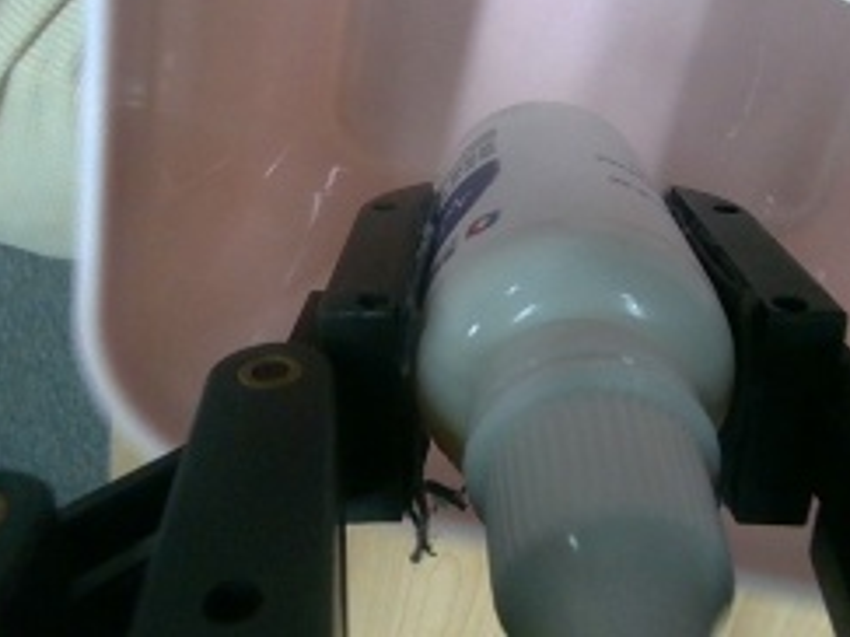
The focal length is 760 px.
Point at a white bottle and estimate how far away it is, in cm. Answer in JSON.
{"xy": [578, 348], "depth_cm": 6.8}
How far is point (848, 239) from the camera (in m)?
0.22
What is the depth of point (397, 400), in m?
0.08
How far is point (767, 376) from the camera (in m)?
0.08
